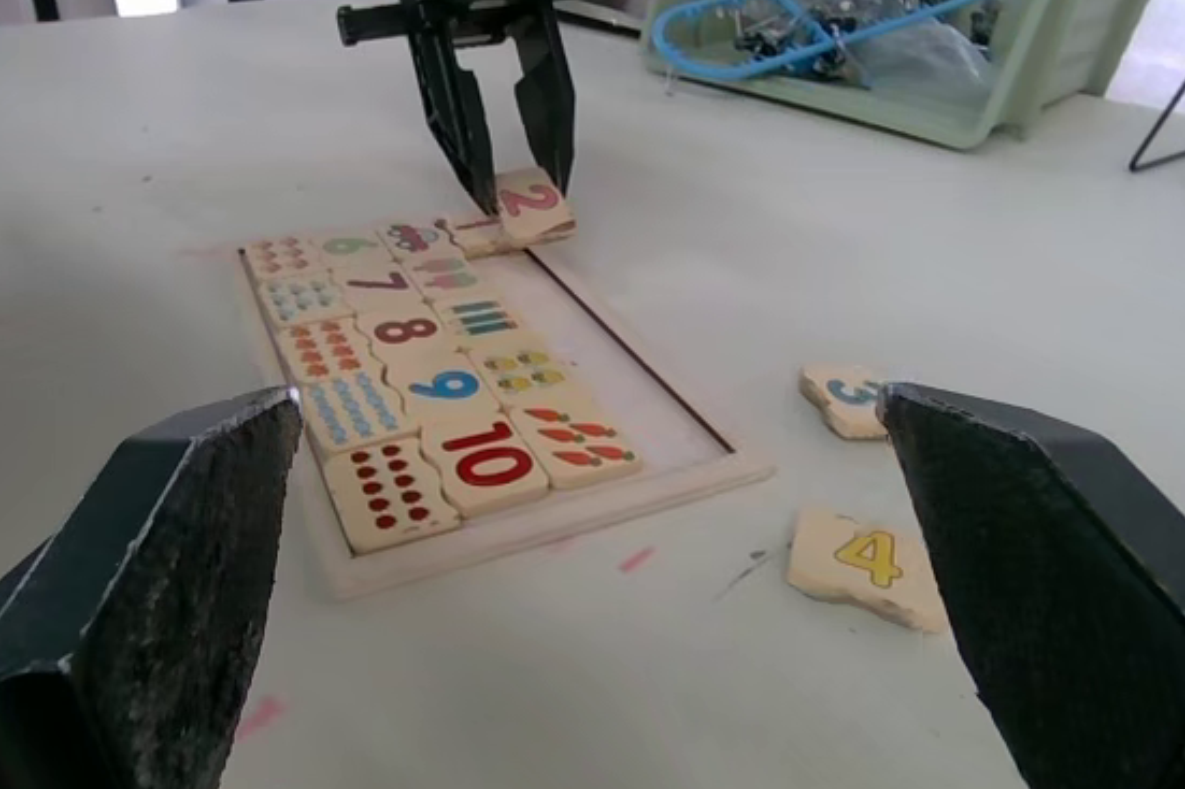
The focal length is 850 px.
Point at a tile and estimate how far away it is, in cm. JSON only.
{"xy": [489, 467], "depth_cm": 23.2}
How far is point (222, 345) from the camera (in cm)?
28.8
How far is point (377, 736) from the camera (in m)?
0.167
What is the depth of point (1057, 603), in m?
0.070
